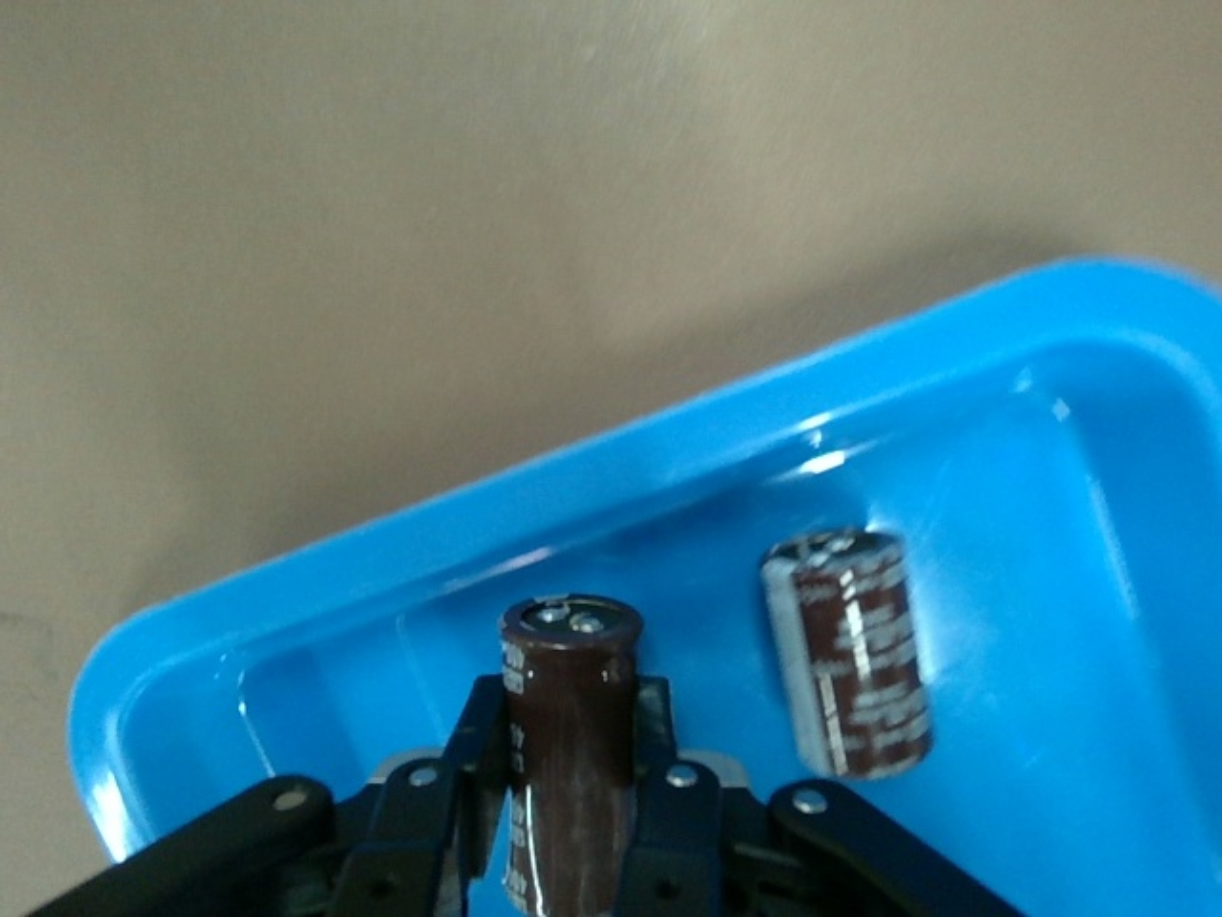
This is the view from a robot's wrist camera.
Horizontal direction for moving the dark brown cylindrical capacitor near x=833, y=583 to the blue tray near x=1028, y=428? (left/right) -> Right.
Is the dark brown cylindrical capacitor near x=833, y=583 narrow enough for a 10 millimeters grip? Return a boolean. -> False
From what you can see on screen, is the blue tray near x=1028, y=428 up or down from the dark brown cylindrical capacitor near x=833, y=583? -> Up.
